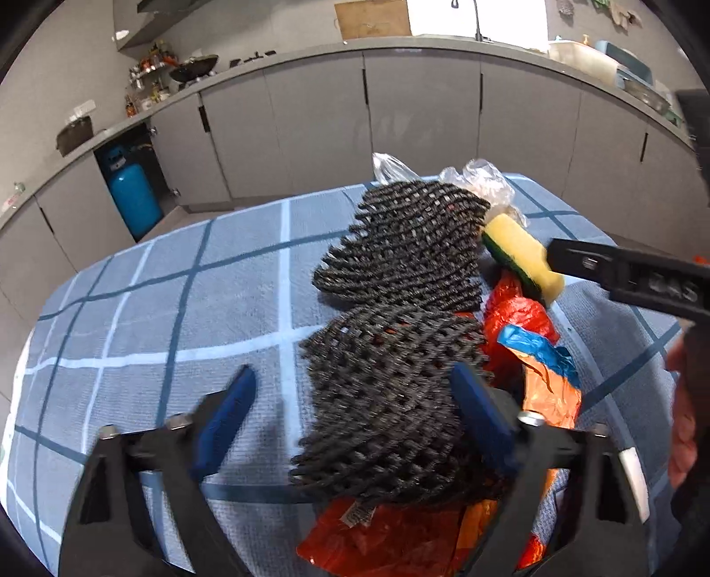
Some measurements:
camera depth of the point at (x=152, y=424)	5.7 inches
estimated depth of the point at (x=328, y=175)	46.2 inches
closer to camera (the point at (x=182, y=406) vs the point at (x=285, y=164))	The point at (x=182, y=406)
the point at (x=331, y=60) distance from lens	30.3 inches
closest to lens, the point at (x=370, y=62) or the point at (x=291, y=144)	The point at (x=370, y=62)
